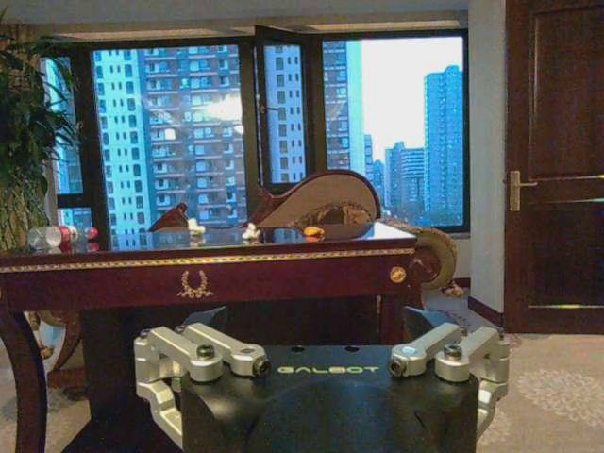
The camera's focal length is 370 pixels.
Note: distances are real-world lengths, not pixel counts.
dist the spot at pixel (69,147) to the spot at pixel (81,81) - 48 cm
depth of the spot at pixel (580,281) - 218 cm
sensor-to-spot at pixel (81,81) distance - 261 cm
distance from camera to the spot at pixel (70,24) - 235 cm
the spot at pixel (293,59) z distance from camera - 271 cm
